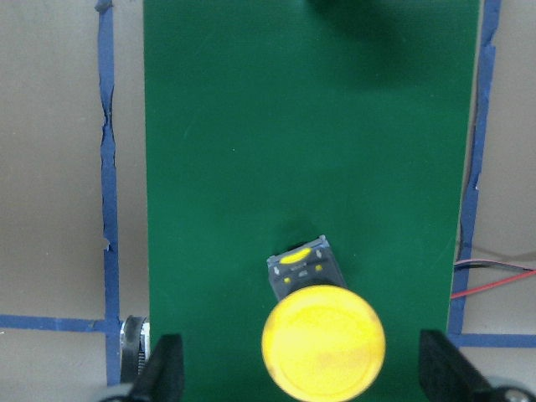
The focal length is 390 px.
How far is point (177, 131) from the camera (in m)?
0.178
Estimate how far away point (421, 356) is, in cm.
14.4
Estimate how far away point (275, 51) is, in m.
0.173
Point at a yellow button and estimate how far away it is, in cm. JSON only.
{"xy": [322, 335], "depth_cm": 13.6}
